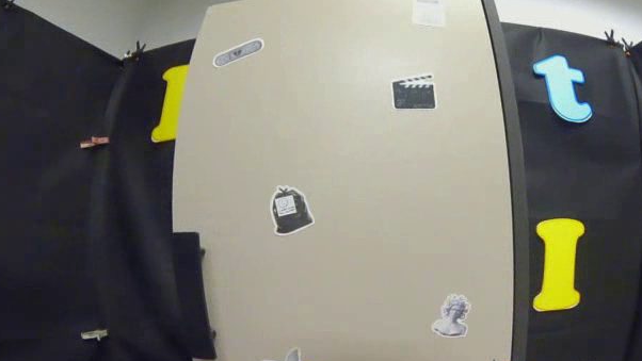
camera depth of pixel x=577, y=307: 68.8 centimeters
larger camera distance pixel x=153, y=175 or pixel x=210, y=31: pixel x=153, y=175
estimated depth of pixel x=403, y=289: 30.1 centimeters
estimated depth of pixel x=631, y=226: 66.9 centimeters
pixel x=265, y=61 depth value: 36.6 centimeters
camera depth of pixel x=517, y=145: 31.8 centimeters
